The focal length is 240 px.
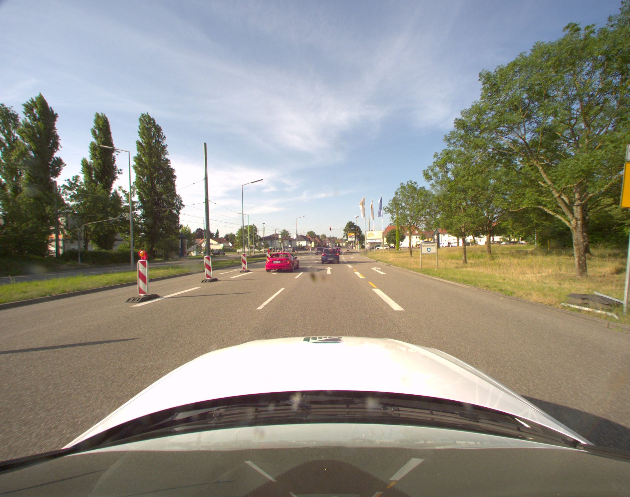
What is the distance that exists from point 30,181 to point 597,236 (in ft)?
243

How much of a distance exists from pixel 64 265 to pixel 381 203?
4429cm

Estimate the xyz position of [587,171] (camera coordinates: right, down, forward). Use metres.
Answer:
(8.13, -2.25, 7.14)

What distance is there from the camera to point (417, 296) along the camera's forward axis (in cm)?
713

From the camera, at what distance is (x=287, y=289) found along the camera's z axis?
27.8 feet

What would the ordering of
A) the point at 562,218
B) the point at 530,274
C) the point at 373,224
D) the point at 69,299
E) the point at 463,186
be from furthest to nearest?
the point at 373,224 → the point at 463,186 → the point at 530,274 → the point at 562,218 → the point at 69,299

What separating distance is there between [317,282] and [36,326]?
772 cm

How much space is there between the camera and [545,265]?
12.5 meters

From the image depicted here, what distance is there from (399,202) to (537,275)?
20116 mm

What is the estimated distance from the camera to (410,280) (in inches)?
419

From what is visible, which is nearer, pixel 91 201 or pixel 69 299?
pixel 69 299

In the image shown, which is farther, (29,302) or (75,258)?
(75,258)

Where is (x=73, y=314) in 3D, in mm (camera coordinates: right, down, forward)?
(-5797, 1581, 5557)

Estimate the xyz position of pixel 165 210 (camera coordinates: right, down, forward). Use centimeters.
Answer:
(-3226, -760, 4930)

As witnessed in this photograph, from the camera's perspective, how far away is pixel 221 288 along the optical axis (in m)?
8.89

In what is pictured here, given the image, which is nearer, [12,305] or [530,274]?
[12,305]

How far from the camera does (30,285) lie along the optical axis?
934cm

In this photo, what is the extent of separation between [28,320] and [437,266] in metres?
16.5

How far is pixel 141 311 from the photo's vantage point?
226 inches

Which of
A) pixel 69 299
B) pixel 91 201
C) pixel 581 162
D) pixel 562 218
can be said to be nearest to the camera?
pixel 581 162

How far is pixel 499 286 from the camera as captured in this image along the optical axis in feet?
25.4

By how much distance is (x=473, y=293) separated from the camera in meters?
7.58

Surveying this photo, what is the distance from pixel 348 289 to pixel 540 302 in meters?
5.19
